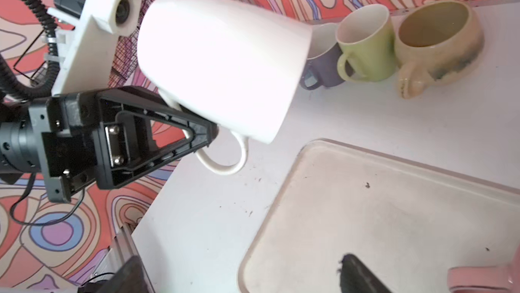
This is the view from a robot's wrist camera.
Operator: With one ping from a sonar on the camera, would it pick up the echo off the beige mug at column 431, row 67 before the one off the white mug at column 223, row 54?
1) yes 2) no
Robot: 2)
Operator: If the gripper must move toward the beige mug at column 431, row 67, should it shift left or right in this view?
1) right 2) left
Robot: 1)
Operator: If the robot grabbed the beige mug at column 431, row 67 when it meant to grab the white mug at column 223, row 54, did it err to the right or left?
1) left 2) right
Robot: 2)
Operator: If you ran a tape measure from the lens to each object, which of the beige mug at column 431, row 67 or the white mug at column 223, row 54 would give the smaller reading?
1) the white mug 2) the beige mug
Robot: 1)
